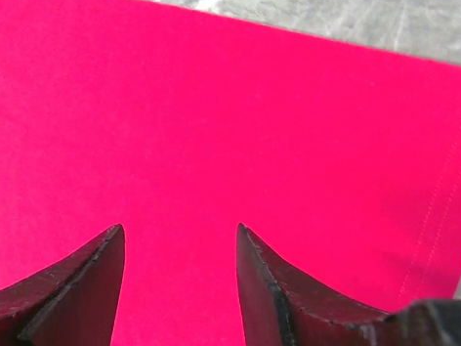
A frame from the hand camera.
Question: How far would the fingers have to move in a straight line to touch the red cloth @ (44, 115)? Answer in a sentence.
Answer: The red cloth @ (44, 115) lies roughly 22.1 cm from the fingertips.

